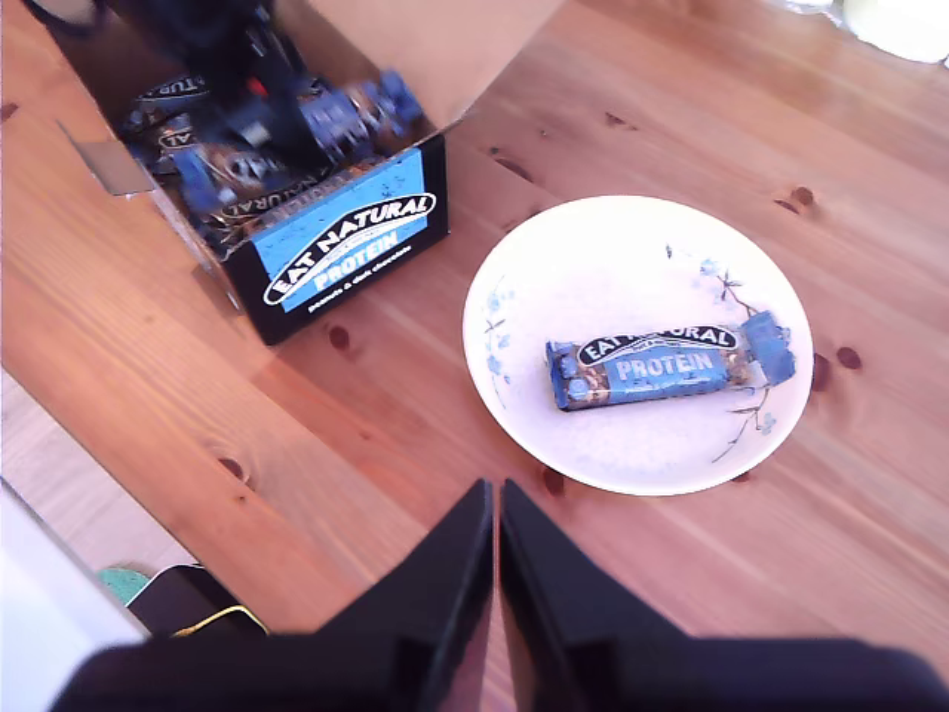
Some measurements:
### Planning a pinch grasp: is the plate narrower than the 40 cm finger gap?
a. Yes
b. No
a.

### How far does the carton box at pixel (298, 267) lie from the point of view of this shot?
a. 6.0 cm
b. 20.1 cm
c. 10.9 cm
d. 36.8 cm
d.

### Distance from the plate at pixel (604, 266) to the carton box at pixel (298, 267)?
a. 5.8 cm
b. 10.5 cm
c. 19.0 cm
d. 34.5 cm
c.

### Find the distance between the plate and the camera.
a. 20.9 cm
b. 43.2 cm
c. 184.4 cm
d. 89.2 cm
b.

